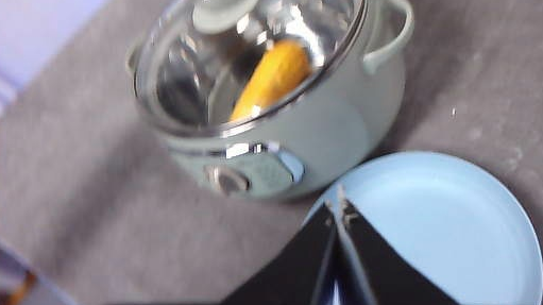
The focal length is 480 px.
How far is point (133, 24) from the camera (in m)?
0.793
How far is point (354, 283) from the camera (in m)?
0.094
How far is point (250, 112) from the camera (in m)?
0.451
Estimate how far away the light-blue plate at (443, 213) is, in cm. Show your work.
Physical span ~ 17.6 cm
Edges: (355, 168), (542, 278)
Apparent span = sqrt((542 - 355)**2 + (278 - 168)**2) = 217 px
Depth = focal length * physical span / apparent span = 480 * 17.6 / 217 = 38.9 cm
